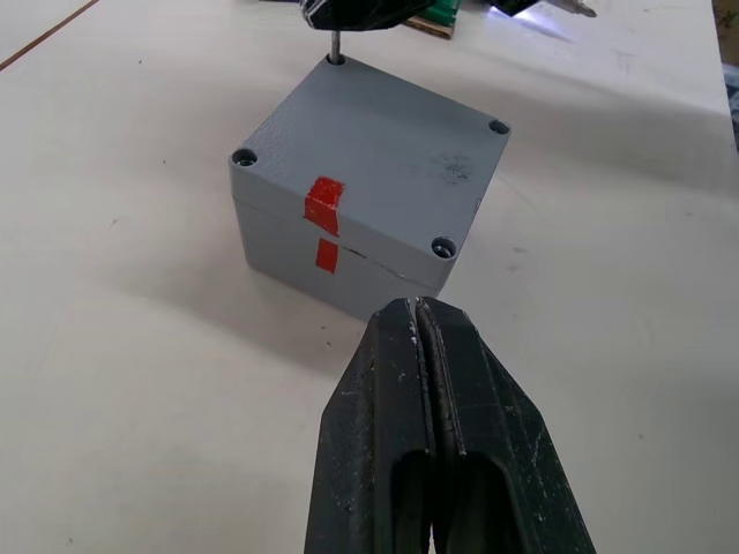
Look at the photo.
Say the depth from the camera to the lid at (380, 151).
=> 5.9 inches.
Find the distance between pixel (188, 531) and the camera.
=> 5.1 inches.
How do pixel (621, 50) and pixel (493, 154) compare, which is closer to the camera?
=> Pixel (493, 154).
